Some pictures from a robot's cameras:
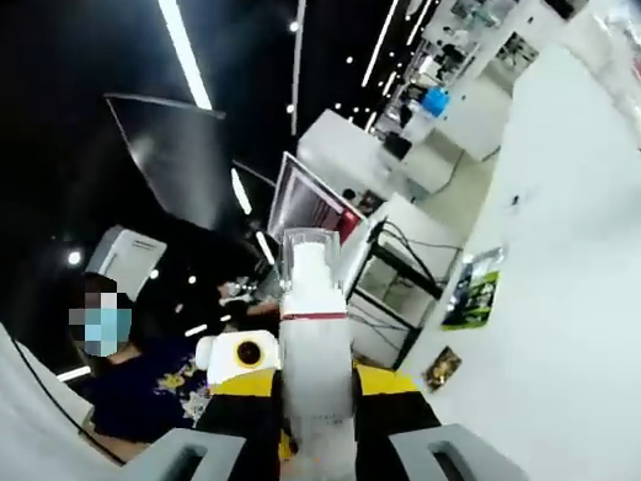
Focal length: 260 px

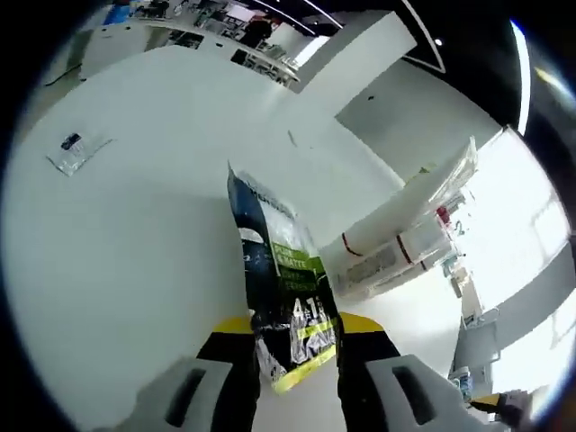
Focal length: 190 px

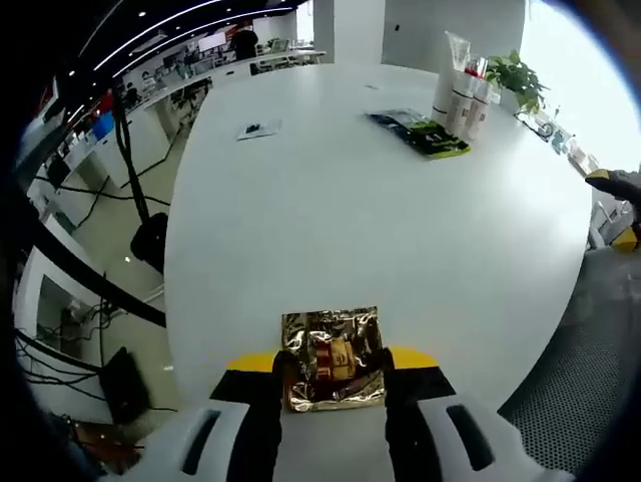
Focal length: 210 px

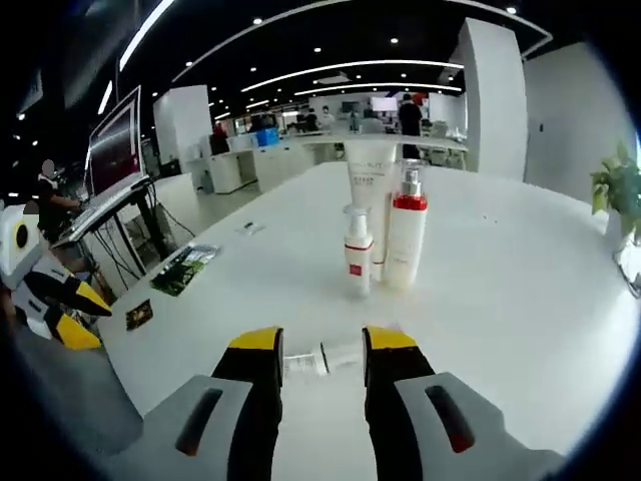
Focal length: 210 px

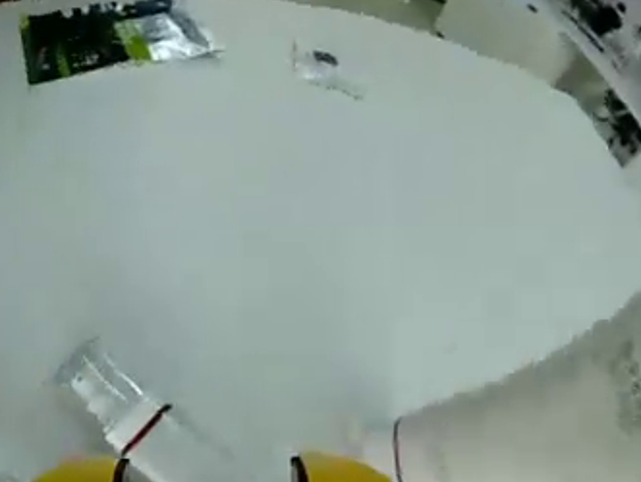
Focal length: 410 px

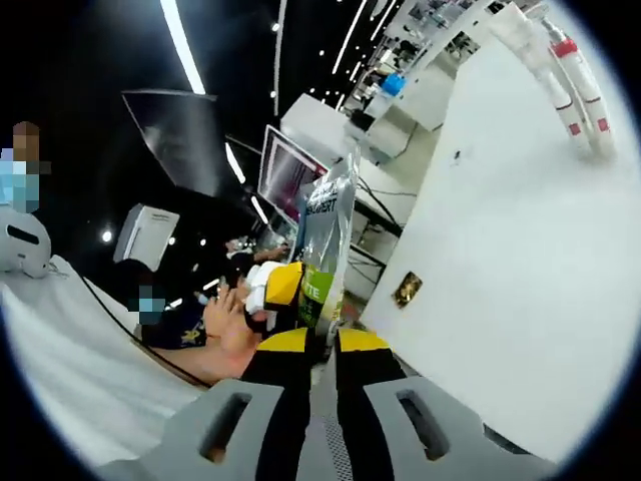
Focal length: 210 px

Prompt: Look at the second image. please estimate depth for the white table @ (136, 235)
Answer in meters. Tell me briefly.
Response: The depth is 0.09 meters.

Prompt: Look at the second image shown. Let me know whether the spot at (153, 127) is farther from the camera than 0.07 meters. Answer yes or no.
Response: yes

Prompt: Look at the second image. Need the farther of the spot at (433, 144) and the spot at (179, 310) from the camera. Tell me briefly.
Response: Farther: the spot at (433, 144)

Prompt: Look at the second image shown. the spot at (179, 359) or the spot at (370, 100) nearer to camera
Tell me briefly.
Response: Pretty sure it's the spot at (179, 359).

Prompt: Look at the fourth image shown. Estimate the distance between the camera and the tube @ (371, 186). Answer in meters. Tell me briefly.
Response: Estimated at 0.23 meters.

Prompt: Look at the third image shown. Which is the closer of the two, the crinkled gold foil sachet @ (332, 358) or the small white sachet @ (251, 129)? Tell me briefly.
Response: The nearer one is the crinkled gold foil sachet.

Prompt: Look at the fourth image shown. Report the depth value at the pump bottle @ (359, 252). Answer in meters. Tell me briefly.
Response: About 0.23 meters.

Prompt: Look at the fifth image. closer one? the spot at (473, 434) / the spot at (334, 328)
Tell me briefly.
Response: It looks like the spot at (473, 434) is nearer.

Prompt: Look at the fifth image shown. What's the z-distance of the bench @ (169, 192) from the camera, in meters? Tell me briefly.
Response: The bench @ (169, 192) sits about 0.22 meters away.

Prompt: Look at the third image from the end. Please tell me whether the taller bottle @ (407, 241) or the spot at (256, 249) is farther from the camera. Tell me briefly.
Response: The spot at (256, 249), by depth.

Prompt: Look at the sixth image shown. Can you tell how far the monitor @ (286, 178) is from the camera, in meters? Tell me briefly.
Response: Estimated at 0.63 meters.

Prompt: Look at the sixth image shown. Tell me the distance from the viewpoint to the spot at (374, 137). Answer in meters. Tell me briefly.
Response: About 3.40 meters from the camera.

